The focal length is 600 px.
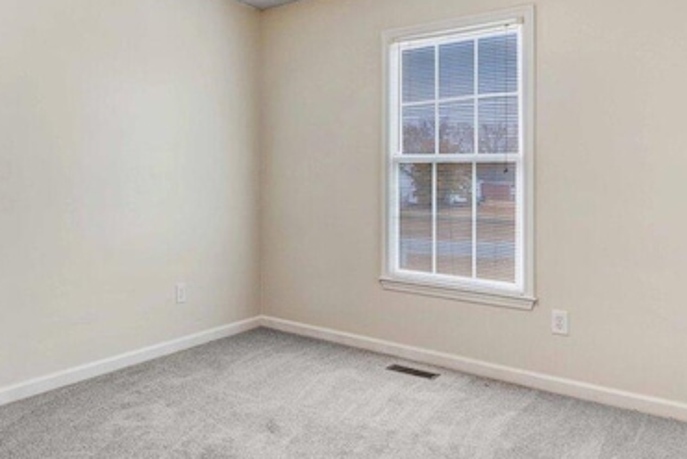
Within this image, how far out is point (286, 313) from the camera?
15.0 feet

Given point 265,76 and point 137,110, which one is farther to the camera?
point 265,76

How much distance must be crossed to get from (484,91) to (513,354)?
60.8 inches

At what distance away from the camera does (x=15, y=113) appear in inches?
113

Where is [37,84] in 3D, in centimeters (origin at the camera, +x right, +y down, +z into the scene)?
(-165, -78, 296)

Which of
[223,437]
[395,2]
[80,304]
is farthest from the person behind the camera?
[395,2]

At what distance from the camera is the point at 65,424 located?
8.92 ft

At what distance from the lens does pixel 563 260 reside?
3.48m

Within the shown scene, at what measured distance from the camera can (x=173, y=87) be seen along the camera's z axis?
12.4 feet

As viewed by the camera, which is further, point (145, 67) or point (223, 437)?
point (145, 67)

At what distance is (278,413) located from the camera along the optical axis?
9.85ft

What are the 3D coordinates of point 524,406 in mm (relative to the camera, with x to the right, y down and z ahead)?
(892, 883, 3286)

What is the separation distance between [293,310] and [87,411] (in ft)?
6.22

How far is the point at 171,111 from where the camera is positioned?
3792 millimetres

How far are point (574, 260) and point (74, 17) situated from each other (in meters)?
3.07

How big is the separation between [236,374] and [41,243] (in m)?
1.35

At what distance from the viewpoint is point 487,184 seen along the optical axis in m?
3.73

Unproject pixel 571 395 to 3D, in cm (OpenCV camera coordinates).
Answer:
(118, 87, 348)

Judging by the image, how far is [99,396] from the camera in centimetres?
307

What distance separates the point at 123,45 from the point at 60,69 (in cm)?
49

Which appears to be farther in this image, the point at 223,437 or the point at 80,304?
the point at 80,304

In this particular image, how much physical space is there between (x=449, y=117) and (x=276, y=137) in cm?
135

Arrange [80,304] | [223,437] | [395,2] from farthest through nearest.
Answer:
[395,2] > [80,304] > [223,437]
